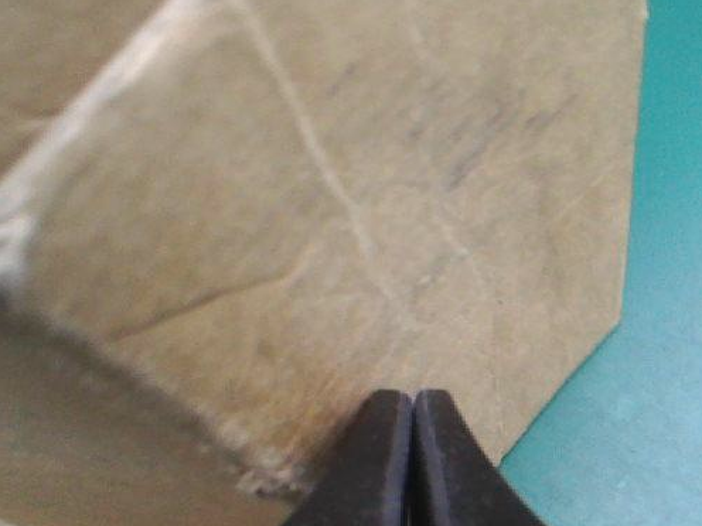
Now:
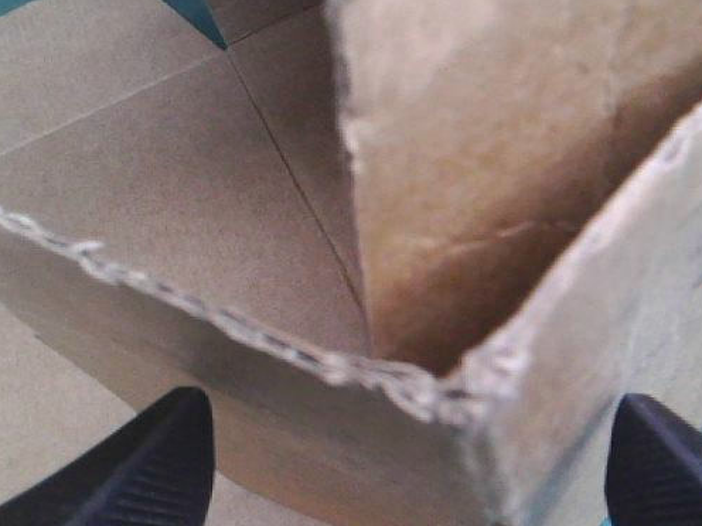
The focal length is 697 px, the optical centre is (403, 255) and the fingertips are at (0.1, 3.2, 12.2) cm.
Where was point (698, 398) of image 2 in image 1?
[552, 327]
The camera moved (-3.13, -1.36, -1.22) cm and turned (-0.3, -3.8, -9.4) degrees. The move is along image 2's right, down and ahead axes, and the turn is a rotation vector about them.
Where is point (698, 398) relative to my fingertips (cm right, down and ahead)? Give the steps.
In image 1: (552, 327)
Lens distortion: small
Corrected for the turn = (552, 327) rotated by (0.3, 3.8, 9.4) degrees = (587, 352)
Parallax in x = 587 - 698 = -111 px
Pixels from centre = 587 - 403 = 184 px
Depth = (focal length * move right - pixels from centre * move ahead) / parallax = (697 * (-3.13) - 184 * (-1.22)) / (-111) = (-2181.61 - (-224.48)) / (-111) = -1957.13 / (-111) = 17.6 cm
Right of the camera = (x - centre x) * depth / focal length = (698 - 403) * 17.6 / 697 = 7.4 cm
Down from the camera = (y - centre y) * depth / focal length = (398 - 255) * 17.6 / 697 = 3.6 cm
Offset = (right, down, depth) - fingertips = (7.4, 3.6, 17.6) - (0.1, 3.2, 12.2) = (7.3, 0.4, 5.4) cm
Would the fingertips close on that exact spot? no
